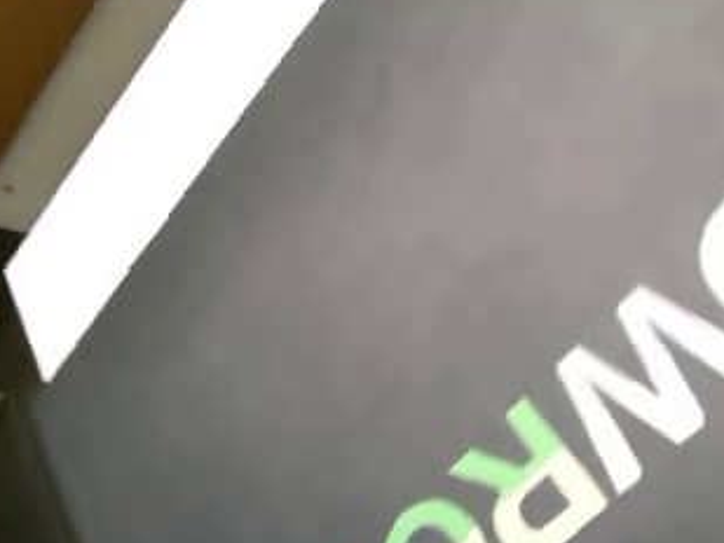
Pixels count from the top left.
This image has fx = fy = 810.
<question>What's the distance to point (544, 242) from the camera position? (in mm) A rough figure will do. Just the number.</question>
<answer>240</answer>
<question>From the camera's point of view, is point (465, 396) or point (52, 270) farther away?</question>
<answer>point (52, 270)</answer>
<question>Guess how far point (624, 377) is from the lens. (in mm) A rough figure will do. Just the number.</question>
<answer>217</answer>
